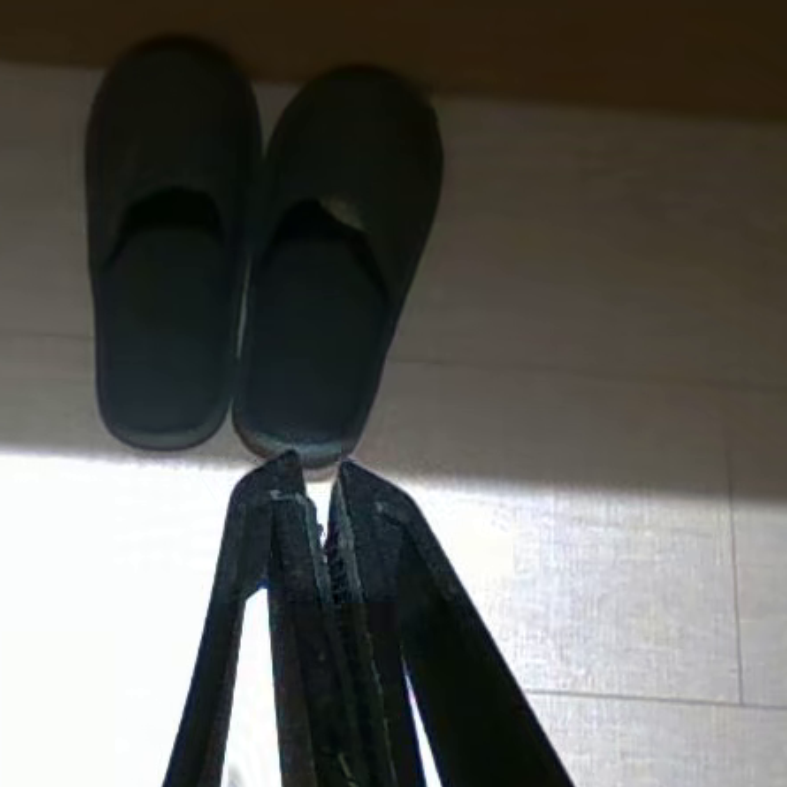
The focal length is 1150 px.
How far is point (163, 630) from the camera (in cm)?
65.0
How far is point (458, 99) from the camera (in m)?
0.746
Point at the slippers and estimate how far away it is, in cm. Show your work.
Position in the image: (269, 239)
Edge pixels: (89, 235), (417, 270)
Span in pixels = √((417 − 89)² + (270 − 235)²) = 330 px
True span ≈ 19.7 cm
Distance from the camera = focal length × true span ÷ span in pixels = 1150 × 19.7 ÷ 330 = 68.7 cm
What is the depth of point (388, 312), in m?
0.688
